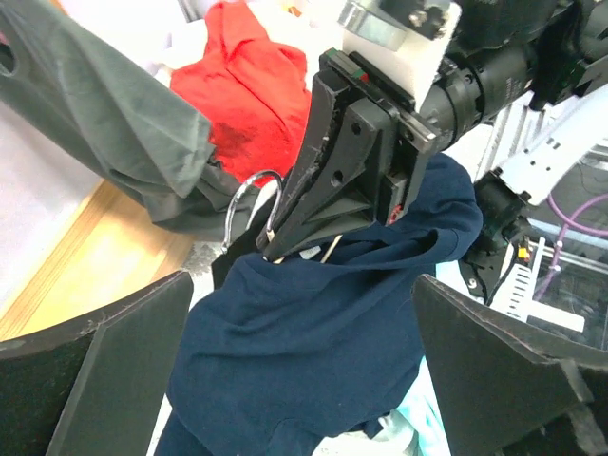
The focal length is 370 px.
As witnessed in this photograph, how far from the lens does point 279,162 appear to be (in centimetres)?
67.4

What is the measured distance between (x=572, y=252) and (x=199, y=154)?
1.845ft

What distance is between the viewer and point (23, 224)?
703 millimetres

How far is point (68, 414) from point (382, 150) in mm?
166

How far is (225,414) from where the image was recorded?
25.2 cm

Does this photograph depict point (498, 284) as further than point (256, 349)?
Yes

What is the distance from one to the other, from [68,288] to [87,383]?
70.8cm

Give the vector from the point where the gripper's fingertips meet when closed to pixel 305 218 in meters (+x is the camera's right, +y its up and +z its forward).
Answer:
(0.003, 0.027, 0.082)

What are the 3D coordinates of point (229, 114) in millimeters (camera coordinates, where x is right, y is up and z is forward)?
(-138, 212, 658)

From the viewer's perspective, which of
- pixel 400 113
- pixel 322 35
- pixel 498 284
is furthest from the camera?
pixel 322 35

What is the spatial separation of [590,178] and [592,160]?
0.133ft

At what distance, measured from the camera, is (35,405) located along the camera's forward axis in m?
0.065

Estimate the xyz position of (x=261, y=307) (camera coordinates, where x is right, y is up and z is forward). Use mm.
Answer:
(-31, -51, 255)

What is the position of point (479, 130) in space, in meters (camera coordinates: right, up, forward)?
(0.333, 0.197, 0.704)

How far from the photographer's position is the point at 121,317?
0.096 meters

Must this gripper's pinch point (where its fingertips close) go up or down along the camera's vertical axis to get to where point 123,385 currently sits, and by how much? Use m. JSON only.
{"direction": "down", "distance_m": 0.022}

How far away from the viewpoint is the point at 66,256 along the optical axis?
27.50 inches

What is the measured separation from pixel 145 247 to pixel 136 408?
2.087 ft

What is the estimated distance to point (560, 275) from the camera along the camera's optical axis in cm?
54.7

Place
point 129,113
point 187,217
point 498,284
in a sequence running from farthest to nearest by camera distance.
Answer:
point 187,217 → point 498,284 → point 129,113

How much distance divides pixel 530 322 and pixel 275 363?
0.431m

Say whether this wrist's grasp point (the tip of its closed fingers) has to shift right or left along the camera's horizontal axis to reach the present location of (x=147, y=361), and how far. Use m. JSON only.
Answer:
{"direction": "left", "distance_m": 0.044}

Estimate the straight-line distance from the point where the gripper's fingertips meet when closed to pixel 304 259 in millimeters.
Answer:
109

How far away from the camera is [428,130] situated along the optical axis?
0.180 meters

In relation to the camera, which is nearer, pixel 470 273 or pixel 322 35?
pixel 470 273

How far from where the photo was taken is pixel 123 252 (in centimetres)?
69.0

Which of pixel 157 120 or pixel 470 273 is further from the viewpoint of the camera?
pixel 470 273
